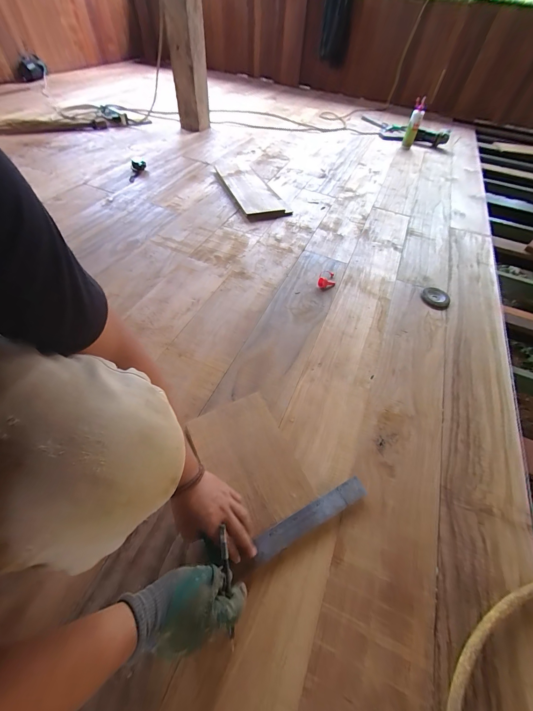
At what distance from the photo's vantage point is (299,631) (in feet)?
1.36

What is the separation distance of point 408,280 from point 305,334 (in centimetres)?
50.7

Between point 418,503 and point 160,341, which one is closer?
point 418,503

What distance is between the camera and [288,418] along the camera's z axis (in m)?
0.62

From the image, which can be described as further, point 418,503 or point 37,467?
point 418,503

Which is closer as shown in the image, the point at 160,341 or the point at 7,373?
the point at 7,373

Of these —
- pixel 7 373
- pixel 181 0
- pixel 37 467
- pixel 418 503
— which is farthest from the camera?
pixel 181 0

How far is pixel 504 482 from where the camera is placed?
57.9 centimetres

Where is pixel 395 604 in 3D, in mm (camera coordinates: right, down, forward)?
(210, 405, 442)

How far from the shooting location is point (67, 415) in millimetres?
203

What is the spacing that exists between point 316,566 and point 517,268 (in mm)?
1722

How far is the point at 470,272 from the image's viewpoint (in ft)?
3.66

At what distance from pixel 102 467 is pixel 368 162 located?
2211 mm

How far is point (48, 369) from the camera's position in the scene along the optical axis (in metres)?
0.23

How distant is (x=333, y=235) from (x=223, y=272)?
1.735 feet

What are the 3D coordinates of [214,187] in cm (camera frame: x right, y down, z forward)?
(-25.0, -80.4, 130.2)

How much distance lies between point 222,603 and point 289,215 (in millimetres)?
1241

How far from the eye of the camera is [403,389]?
27.27 inches

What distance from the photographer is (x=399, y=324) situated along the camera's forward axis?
0.85m

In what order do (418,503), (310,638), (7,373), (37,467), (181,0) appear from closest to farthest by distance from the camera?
(37,467) → (7,373) → (310,638) → (418,503) → (181,0)

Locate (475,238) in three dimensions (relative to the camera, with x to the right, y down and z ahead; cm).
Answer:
(99.2, -55.6, 129.0)

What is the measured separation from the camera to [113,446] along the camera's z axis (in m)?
0.20

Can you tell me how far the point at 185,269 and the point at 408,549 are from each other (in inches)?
37.07
